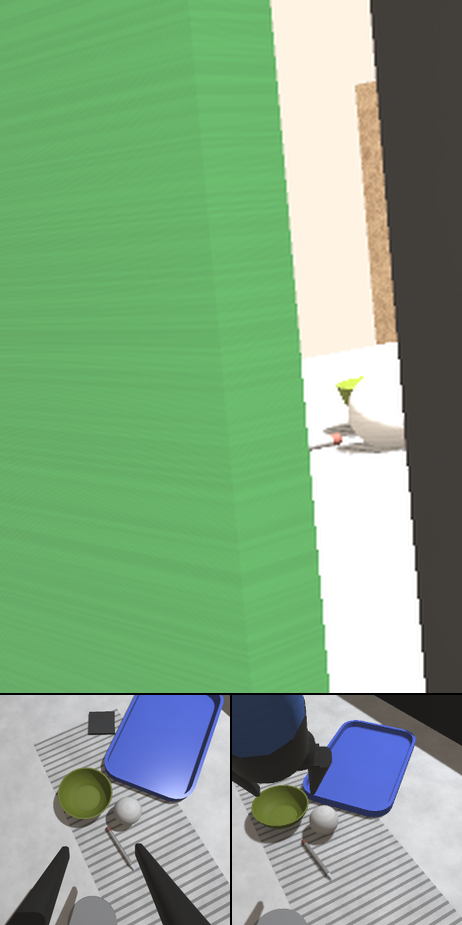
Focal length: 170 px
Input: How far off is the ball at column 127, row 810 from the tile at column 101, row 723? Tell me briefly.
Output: Straight line: 9.8 inches.
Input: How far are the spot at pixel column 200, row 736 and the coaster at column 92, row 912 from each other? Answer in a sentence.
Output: I get 18.0 inches.
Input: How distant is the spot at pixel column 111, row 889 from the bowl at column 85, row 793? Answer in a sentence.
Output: They're about 8.1 inches apart.
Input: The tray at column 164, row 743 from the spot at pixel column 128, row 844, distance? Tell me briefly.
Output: Close to 10.0 inches.
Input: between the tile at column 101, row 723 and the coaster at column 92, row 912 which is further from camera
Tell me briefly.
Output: Probably the tile.
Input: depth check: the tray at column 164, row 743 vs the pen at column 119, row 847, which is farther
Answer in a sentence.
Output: It would be the tray.
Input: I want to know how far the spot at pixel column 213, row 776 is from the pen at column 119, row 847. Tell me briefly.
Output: Best guess: 10.4 inches.
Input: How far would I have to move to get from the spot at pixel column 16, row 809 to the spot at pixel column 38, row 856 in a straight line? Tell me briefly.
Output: ~4.6 inches
